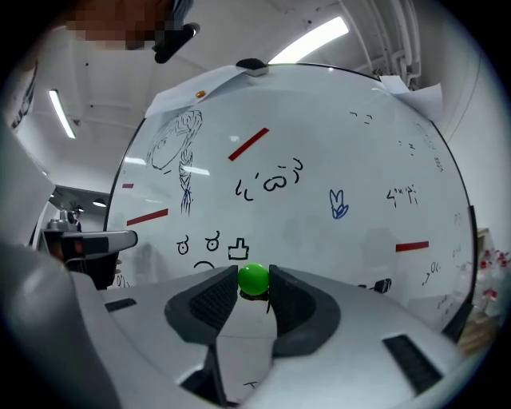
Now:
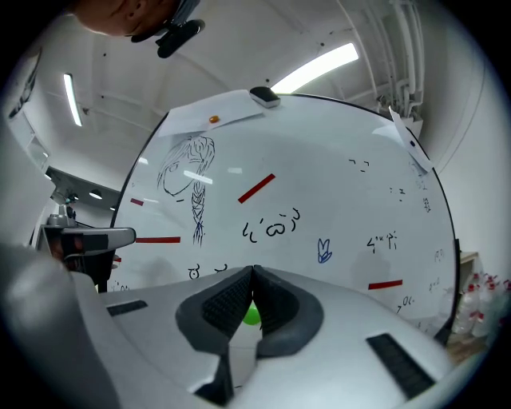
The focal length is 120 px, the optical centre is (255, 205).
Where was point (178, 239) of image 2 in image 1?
[166, 211]
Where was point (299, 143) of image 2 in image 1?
[292, 100]
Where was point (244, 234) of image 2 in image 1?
[237, 193]
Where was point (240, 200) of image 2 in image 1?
[231, 158]
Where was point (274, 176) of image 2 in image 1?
[267, 130]
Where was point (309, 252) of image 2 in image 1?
[320, 205]
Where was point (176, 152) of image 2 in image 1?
[163, 130]
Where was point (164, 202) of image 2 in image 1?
[152, 178]
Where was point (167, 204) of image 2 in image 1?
[155, 179]
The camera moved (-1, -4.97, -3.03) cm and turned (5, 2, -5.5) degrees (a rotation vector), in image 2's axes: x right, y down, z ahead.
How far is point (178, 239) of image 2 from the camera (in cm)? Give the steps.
Match in image 1: (166, 211)
Lens distortion: too large to triangulate
Depth ≈ 18.8 cm
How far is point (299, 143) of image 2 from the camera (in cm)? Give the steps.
Match in image 1: (292, 100)
Lens distortion: too large to triangulate
Depth ≈ 24.4 cm
